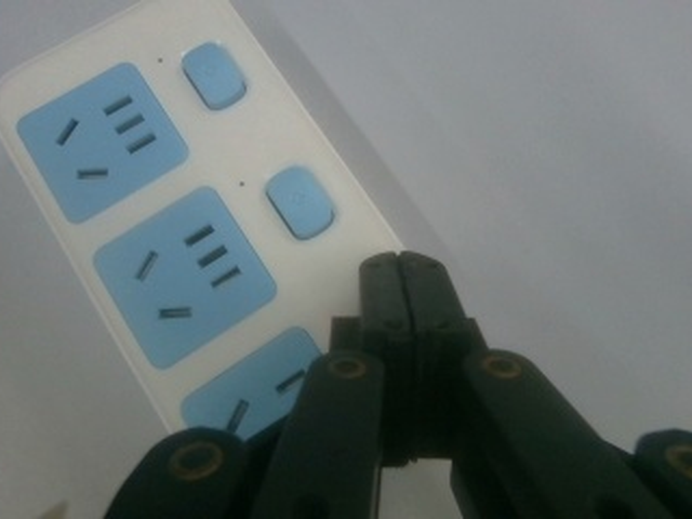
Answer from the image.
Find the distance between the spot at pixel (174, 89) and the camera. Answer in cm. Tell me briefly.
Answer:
The camera is 12.4 cm from the spot at pixel (174, 89).
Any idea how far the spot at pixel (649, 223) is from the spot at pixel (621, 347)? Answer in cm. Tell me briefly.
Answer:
They're about 4.2 cm apart.
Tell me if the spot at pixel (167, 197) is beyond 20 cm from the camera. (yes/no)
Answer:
no
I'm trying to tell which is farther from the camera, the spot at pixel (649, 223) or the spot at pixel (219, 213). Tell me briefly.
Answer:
The spot at pixel (649, 223) is farther.
